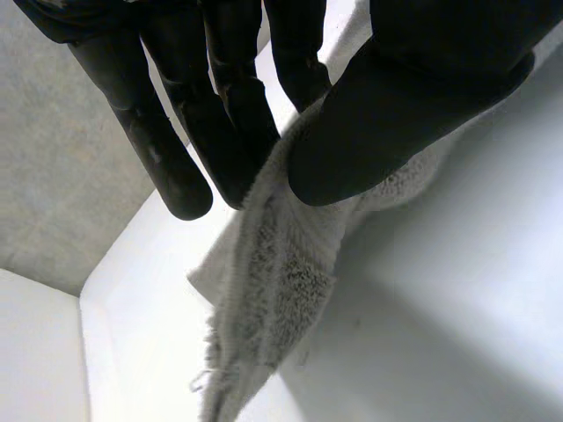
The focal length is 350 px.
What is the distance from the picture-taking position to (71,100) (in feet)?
2.014

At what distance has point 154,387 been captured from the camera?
38.2cm

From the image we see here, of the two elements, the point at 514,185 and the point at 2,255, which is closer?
the point at 514,185

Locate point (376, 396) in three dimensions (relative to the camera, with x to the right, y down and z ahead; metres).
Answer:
(0.062, 0.122, 0.229)

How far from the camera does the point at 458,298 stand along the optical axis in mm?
228

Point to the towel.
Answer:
(281, 291)

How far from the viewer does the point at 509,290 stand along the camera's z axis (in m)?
0.212

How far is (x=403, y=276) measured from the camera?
0.847 feet

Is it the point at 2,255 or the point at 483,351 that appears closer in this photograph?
the point at 483,351

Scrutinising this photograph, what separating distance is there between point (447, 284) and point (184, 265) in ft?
1.142

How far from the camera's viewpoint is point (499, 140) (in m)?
0.265

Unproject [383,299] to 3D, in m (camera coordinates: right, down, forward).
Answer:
(0.076, 0.064, 0.259)

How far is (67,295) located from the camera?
682mm

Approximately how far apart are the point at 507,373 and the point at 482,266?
65 millimetres

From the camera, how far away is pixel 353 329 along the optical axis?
0.262 metres

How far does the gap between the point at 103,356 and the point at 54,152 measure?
1.236 feet

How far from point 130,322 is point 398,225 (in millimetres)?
409

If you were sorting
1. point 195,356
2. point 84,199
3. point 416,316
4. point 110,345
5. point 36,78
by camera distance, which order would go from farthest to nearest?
point 84,199, point 36,78, point 110,345, point 195,356, point 416,316
